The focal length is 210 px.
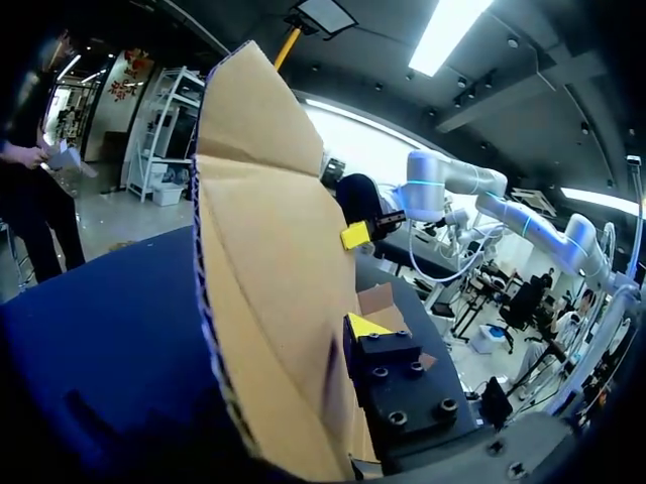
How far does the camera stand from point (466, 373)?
1.329m

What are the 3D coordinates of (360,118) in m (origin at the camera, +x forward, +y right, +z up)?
(4.301, 0.827, 2.700)

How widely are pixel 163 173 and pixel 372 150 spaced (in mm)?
4224

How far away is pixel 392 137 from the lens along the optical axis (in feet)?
14.573

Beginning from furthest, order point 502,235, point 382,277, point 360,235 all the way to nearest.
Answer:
point 502,235, point 382,277, point 360,235

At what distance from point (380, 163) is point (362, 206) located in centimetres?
471.3

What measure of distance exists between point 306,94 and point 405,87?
2.233 m

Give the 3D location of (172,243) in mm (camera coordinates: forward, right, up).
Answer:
(364, -319, -15)

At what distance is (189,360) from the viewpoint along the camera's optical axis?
17.1 cm

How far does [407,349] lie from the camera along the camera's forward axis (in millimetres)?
73

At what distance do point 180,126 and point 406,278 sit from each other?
3.489m

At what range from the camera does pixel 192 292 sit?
27.4cm

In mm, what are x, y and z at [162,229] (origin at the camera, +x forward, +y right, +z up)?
(1725, -1669, 71)

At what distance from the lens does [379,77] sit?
3.339 meters

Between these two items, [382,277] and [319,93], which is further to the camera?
[319,93]

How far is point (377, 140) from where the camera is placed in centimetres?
450.5

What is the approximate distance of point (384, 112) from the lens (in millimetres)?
4008

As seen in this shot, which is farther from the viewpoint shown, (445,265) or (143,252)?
(445,265)

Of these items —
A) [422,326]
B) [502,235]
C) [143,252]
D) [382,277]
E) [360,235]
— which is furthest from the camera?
[502,235]

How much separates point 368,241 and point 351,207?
0.099m

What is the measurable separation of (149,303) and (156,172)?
2.870 meters

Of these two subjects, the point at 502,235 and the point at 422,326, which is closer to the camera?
the point at 422,326

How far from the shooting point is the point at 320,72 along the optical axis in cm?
392.4
